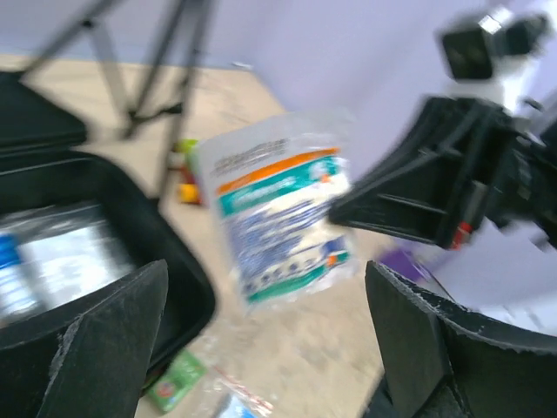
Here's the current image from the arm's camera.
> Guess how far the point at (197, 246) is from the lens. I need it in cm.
47.3
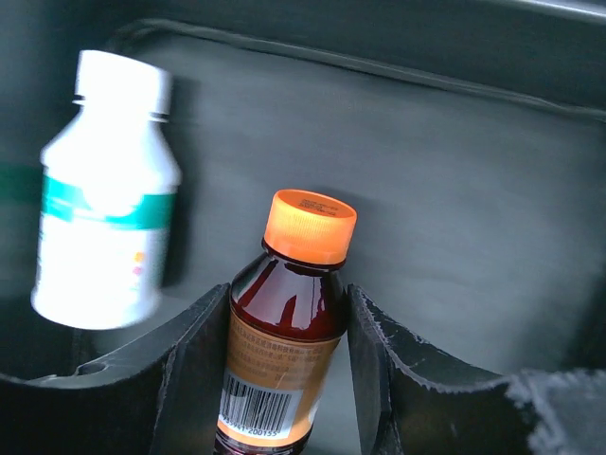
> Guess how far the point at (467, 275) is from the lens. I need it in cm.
16.9
